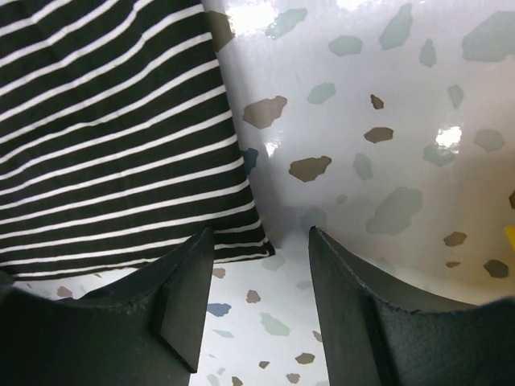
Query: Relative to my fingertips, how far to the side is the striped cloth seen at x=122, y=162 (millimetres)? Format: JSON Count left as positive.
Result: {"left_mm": 70}
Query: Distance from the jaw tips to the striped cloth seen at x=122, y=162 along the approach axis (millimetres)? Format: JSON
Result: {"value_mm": 34}
